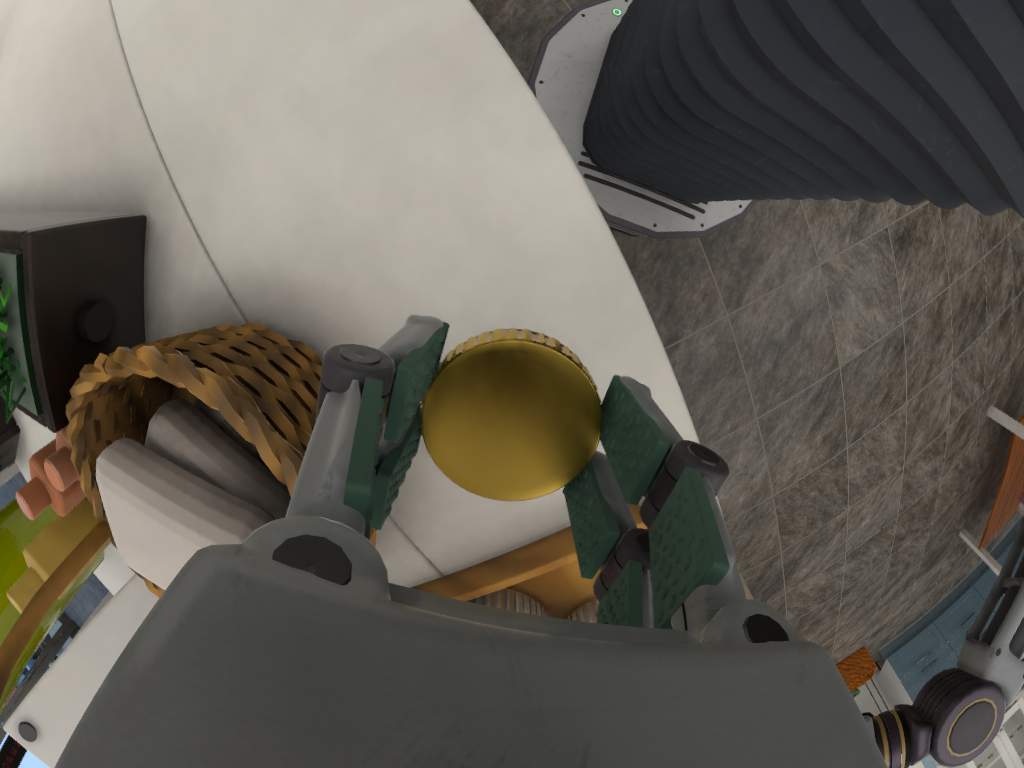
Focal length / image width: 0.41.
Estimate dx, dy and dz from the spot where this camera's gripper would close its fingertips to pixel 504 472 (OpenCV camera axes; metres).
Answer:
(-0.002, 0.013, 0.010)

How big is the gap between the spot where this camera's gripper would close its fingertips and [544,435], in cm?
1.2

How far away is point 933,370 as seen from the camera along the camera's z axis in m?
1.18

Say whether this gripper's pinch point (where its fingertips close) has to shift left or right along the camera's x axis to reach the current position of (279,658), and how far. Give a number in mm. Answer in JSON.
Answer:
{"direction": "left", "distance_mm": 17}

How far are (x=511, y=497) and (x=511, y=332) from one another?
5.8 centimetres

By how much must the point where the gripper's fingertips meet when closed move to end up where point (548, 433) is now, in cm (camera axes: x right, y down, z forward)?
(1.2, -0.1, 0.4)

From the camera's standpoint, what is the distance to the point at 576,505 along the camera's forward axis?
0.14m

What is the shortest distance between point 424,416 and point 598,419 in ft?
0.18

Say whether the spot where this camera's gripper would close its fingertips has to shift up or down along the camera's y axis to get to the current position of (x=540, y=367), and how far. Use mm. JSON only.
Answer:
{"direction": "up", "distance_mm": 22}

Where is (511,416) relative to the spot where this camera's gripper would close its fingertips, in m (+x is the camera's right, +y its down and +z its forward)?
(0.000, -0.006, 0.002)

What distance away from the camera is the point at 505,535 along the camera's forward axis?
27.5 cm

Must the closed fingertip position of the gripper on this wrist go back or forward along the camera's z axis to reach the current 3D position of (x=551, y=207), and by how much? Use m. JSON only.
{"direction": "forward", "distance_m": 0.069}

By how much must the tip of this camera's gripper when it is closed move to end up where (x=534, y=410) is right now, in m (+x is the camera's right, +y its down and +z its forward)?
(0.007, -0.008, 0.001)

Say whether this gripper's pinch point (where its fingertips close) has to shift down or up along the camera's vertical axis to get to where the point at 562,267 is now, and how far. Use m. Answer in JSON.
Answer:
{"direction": "up", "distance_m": 0.077}

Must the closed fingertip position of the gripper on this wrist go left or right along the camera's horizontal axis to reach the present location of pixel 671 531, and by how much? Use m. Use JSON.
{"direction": "right", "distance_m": 0.033}

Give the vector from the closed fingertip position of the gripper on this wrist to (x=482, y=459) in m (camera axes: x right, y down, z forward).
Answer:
(-0.009, 0.008, 0.008)

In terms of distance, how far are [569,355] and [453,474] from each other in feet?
0.18

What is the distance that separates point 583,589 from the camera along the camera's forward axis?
0.950ft

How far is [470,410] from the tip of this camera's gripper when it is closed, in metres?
0.01

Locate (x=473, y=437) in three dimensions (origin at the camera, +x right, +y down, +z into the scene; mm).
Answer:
(-12, 17, 133)
